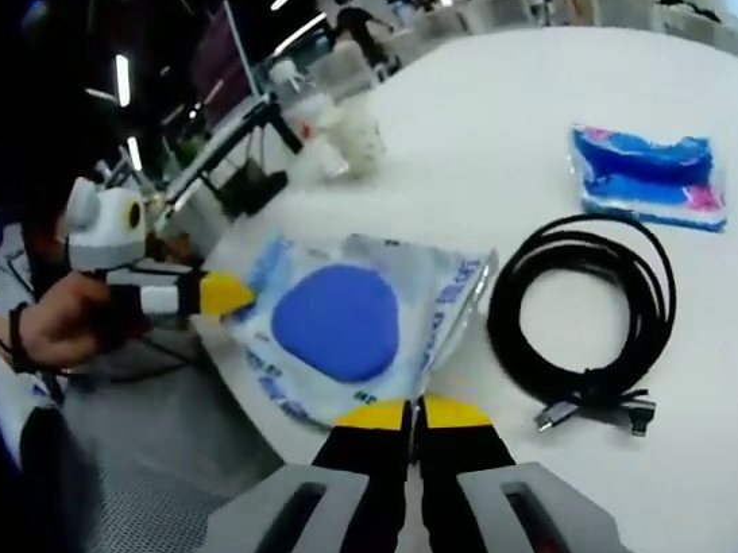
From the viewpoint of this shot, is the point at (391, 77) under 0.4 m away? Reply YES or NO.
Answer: NO
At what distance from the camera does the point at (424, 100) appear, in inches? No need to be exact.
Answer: 17 in
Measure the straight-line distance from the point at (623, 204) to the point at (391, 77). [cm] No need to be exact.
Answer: 78 cm
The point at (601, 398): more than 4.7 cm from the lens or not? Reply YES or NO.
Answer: YES
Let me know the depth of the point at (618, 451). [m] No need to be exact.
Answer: 0.07 m
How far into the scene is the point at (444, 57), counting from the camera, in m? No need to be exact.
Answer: 0.63 m
